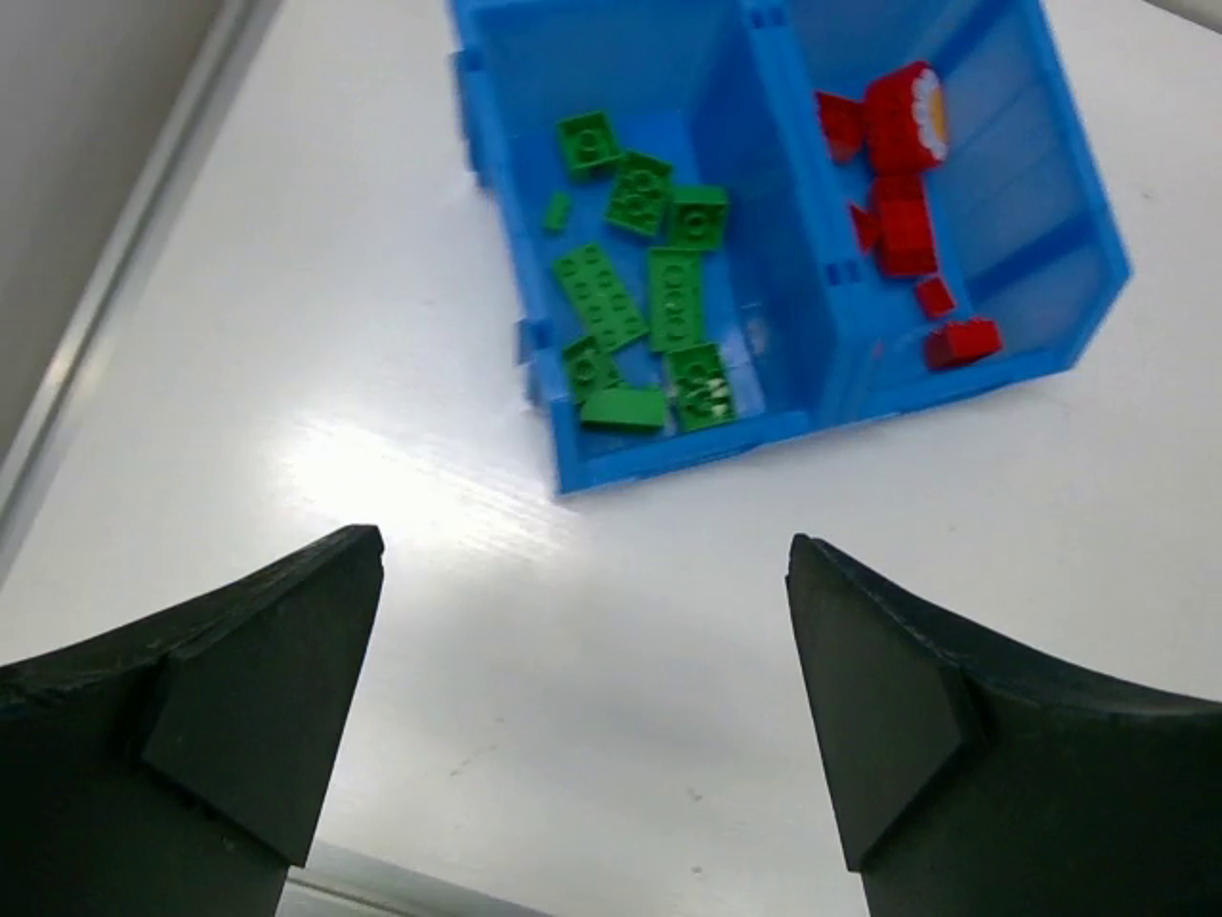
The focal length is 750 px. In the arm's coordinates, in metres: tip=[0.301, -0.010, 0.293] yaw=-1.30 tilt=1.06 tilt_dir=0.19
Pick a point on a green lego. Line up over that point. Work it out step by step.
Green lego: pixel (642, 186)
Spot straight below the gripper: (527, 577)
Offset right in the picture: about 0.061 m
Offset up in the picture: about 0.232 m
Picture right, in the arm's axes = (cos(yaw), sin(yaw)) = (cos(-1.30), sin(-1.30)) = (0.267, -0.964)
Picture up, in the arm's axes = (-sin(yaw), cos(yaw)) = (0.964, 0.267)
Move = offset right * picture right + offset up * picture up = 0.061 * (0.267, -0.964) + 0.232 * (0.964, 0.267) = (0.240, 0.003) m
Goal = tip + move = (0.301, -0.010) + (0.240, 0.003) = (0.541, -0.007) m
Distance to move = sqrt(0.240^2 + 0.003^2) = 0.240 m
Lined up already (within 0.02 m)? 0.240 >= 0.02, so no
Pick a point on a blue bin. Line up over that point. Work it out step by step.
Blue bin: pixel (701, 85)
Spot straight below the gripper: (527, 577)
Offset right in the picture: about 0.091 m
Offset up in the picture: about 0.284 m
Picture right, in the arm's axes = (cos(yaw), sin(yaw)) = (cos(-1.30), sin(-1.30)) = (0.267, -0.964)
Picture up, in the arm's axes = (-sin(yaw), cos(yaw)) = (0.964, 0.267)
Move = offset right * picture right + offset up * picture up = 0.091 * (0.267, -0.964) + 0.284 * (0.964, 0.267) = (0.298, -0.012) m
Goal = tip + move = (0.301, -0.010) + (0.298, -0.012) = (0.599, -0.022) m
Distance to move = sqrt(0.298^2 + (-0.012)^2) = 0.298 m
Lined up already (within 0.02 m)? 0.298 >= 0.02, so no
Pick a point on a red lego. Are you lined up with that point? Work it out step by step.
Red lego: pixel (957, 344)
Spot straight below the gripper: (527, 577)
Offset right in the picture: about 0.248 m
Offset up in the picture: about 0.139 m
Picture right, in the arm's axes = (cos(yaw), sin(yaw)) = (cos(-1.30), sin(-1.30)) = (0.267, -0.964)
Picture up, in the arm's axes = (-sin(yaw), cos(yaw)) = (0.964, 0.267)
Move = offset right * picture right + offset up * picture up = 0.248 * (0.267, -0.964) + 0.139 * (0.964, 0.267) = (0.200, -0.202) m
Goal = tip + move = (0.301, -0.010) + (0.200, -0.202) = (0.501, -0.212) m
Distance to move = sqrt(0.200^2 + (-0.202)^2) = 0.284 m
Lined up (within 0.02 m)? 0.284 >= 0.02, so no
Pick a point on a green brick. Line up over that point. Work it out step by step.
Green brick: pixel (697, 373)
Spot straight below the gripper: (527, 577)
Offset right in the picture: about 0.094 m
Offset up in the picture: about 0.119 m
Picture right, in the arm's axes = (cos(yaw), sin(yaw)) = (cos(-1.30), sin(-1.30)) = (0.267, -0.964)
Picture up, in the arm's axes = (-sin(yaw), cos(yaw)) = (0.964, 0.267)
Move = offset right * picture right + offset up * picture up = 0.094 * (0.267, -0.964) + 0.119 * (0.964, 0.267) = (0.140, -0.059) m
Goal = tip + move = (0.301, -0.010) + (0.140, -0.059) = (0.441, -0.069) m
Distance to move = sqrt(0.140^2 + (-0.059)^2) = 0.152 m
Lined up already (within 0.02 m)? 0.152 >= 0.02, so no
